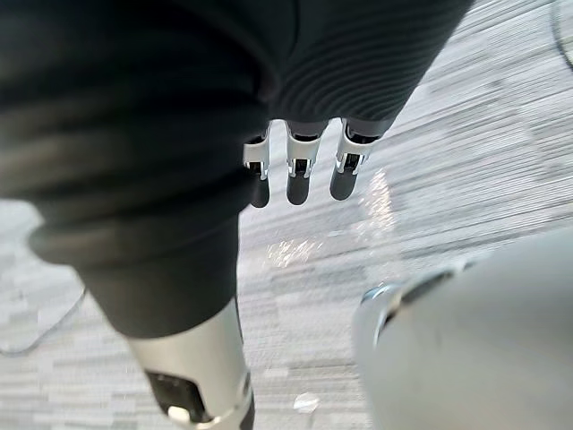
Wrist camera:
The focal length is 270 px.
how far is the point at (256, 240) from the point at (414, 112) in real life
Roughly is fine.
About 455 millimeters
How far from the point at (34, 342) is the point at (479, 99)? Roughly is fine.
About 1489 millimeters
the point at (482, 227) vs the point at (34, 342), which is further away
The point at (34, 342)
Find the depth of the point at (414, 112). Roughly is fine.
About 584 millimeters
